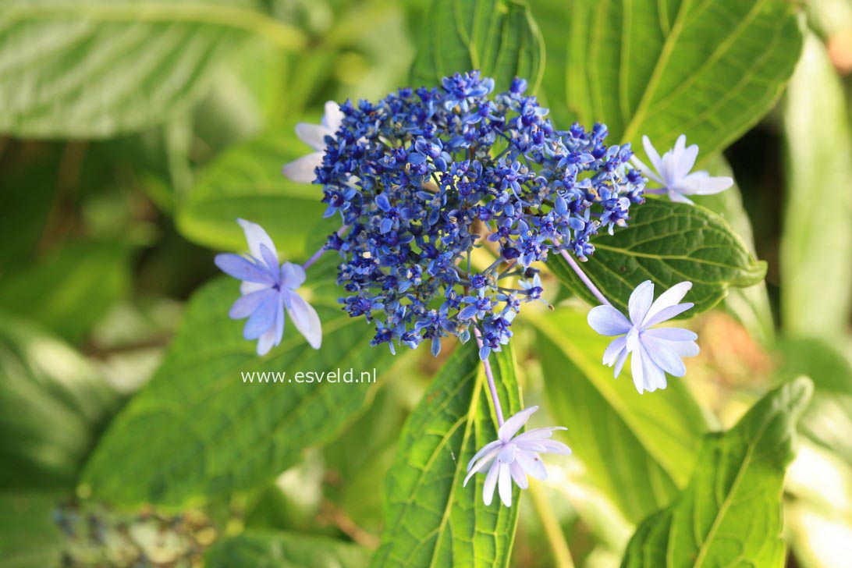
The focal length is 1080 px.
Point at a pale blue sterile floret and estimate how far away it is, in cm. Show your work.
Position in the image: (268, 292)
Endpoints: (238, 219), (314, 348)
Span in pixels = √((314 − 238)² + (348 − 219)²) = 150 px
Real span ≈ 3.8 cm
Distance = focal length × real span ÷ span in pixels = 1080 × 3.8 ÷ 150 = 27.4 cm
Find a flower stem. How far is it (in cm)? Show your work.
Position in the image: (490, 381)
Endpoints: (474, 327), (502, 425)
Span in pixels = √((502 − 474)² + (425 − 327)²) = 102 px
Real span ≈ 2.6 cm
Distance = focal length × real span ÷ span in pixels = 1080 × 2.6 ÷ 102 = 27.5 cm
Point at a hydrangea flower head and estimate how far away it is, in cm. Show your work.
Position in the image: (462, 204)
Endpoints: (331, 248), (628, 146)
Span in pixels = √((628 − 331)² + (248 − 146)²) = 314 px
Real span ≈ 7.8 cm
Distance = focal length × real span ÷ span in pixels = 1080 × 7.8 ÷ 314 = 26.8 cm
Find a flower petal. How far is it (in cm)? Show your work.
Position in the image: (243, 269)
Endpoints: (215, 258), (275, 281)
Span in pixels = √((275 − 215)² + (281 − 258)²) = 64 px
Real span ≈ 1.6 cm
Distance = focal length × real span ÷ span in pixels = 1080 × 1.6 ÷ 64 = 27.0 cm
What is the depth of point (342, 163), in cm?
27.4
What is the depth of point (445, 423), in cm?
29.5
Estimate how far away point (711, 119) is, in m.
0.331
